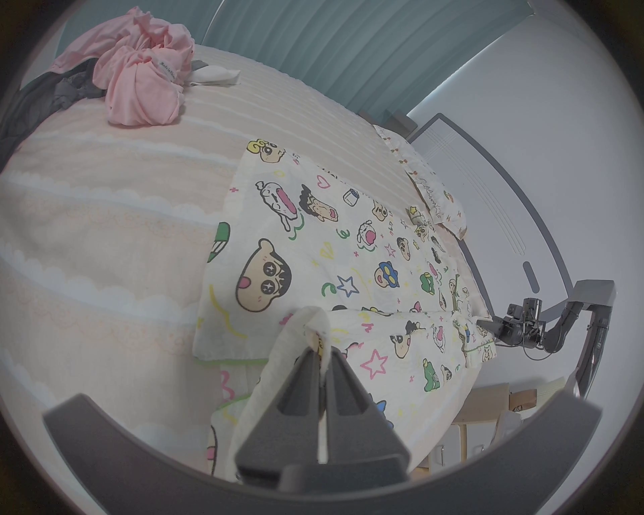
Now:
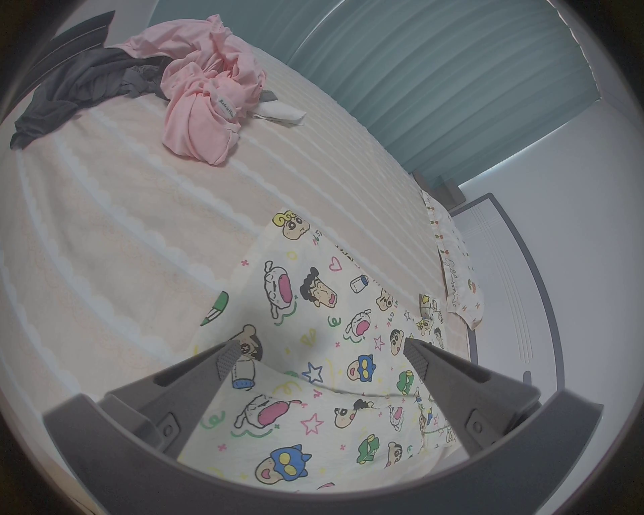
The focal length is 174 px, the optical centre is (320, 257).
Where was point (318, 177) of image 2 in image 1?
[273, 119]
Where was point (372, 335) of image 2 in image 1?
[382, 243]
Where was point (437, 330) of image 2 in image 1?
[433, 238]
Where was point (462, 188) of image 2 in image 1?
[411, 115]
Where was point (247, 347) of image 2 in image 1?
[272, 266]
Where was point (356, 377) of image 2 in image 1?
[386, 284]
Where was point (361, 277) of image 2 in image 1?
[351, 191]
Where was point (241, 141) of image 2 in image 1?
[186, 103]
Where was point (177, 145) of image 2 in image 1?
[126, 114]
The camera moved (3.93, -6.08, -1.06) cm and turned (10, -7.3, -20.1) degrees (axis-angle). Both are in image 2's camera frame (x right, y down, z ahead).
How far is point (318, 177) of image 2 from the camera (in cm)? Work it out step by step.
In image 1: (273, 119)
Lens distortion: too large to triangulate
Depth ≈ 32.5 cm
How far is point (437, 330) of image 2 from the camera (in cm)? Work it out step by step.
In image 1: (433, 238)
Lens distortion: too large to triangulate
Depth ≈ 40.1 cm
